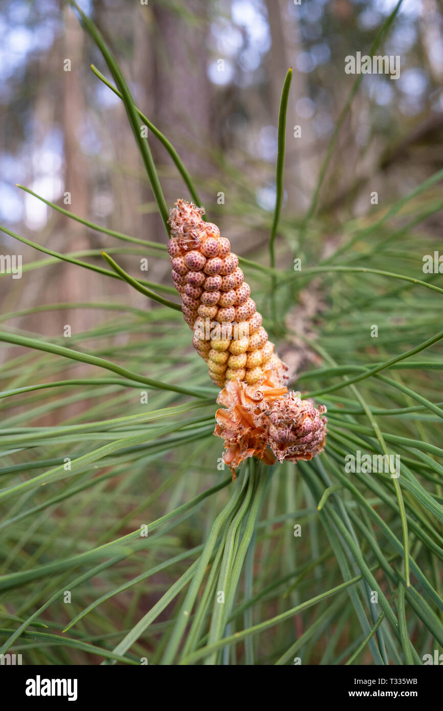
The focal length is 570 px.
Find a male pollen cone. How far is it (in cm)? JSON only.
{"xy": [238, 348], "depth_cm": 9.0}
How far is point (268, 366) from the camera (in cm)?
9.5
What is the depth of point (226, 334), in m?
0.088
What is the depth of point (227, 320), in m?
0.088
